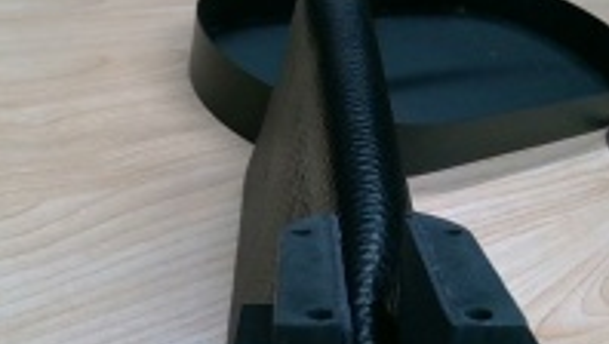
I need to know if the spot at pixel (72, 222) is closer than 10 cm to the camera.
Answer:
no
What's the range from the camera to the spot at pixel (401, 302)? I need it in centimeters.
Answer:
9.9 cm
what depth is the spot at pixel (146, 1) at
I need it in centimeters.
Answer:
39.0 cm
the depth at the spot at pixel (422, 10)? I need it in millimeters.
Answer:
475 mm
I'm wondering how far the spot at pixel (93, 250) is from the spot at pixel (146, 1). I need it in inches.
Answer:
8.1 in
